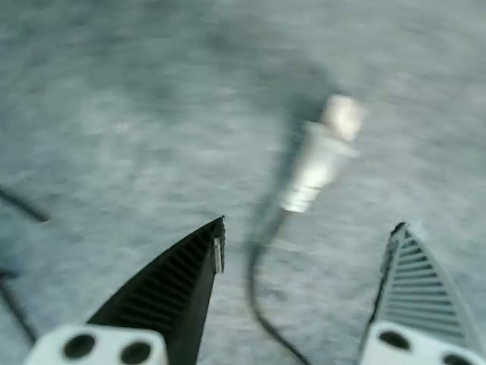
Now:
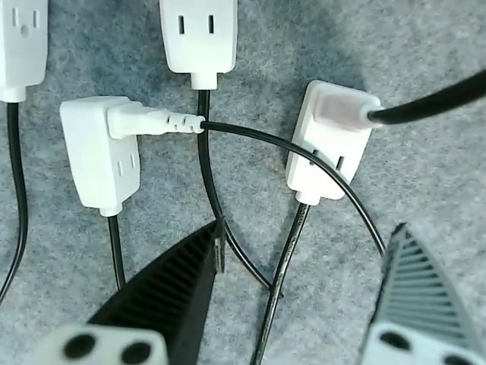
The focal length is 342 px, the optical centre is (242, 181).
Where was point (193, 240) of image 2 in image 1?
on the gripper
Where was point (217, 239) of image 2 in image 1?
on the gripper
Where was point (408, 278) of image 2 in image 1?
on the gripper
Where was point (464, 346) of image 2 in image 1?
on the gripper
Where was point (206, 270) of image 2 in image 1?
on the gripper
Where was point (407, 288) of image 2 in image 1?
on the gripper
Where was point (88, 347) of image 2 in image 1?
on the gripper
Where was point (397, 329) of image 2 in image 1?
on the gripper
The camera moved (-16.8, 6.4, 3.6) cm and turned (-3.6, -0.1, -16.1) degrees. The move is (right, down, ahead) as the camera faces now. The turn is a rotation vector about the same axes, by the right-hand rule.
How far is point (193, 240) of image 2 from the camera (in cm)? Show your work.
Same point in image 1: it moves with the camera, so can't triangulate
Estimated depth ≈ 11.8 cm
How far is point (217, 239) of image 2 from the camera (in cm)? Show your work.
Same point in image 1: it moves with the camera, so can't triangulate
Estimated depth ≈ 12.4 cm
